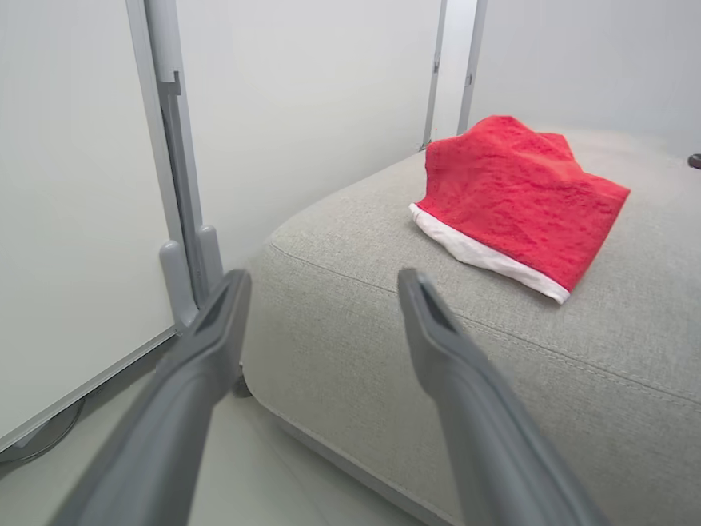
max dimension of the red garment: 17.9cm
